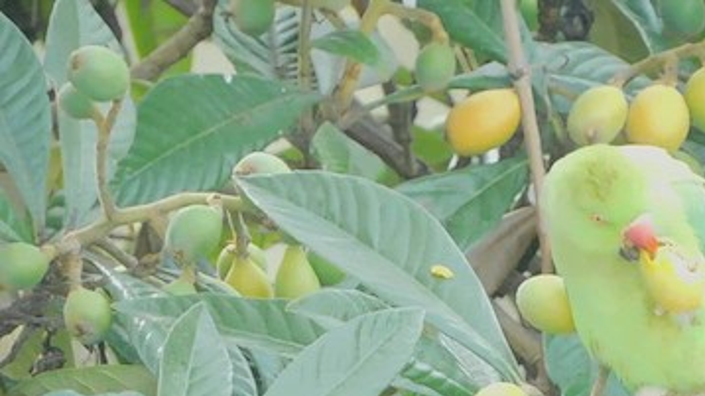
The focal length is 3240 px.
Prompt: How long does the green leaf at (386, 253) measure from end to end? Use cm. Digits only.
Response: 17.1

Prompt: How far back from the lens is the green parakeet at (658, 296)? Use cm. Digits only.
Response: 177.9

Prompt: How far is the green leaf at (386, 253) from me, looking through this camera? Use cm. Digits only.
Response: 168.7

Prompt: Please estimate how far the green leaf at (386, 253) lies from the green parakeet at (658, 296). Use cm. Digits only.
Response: 17.1

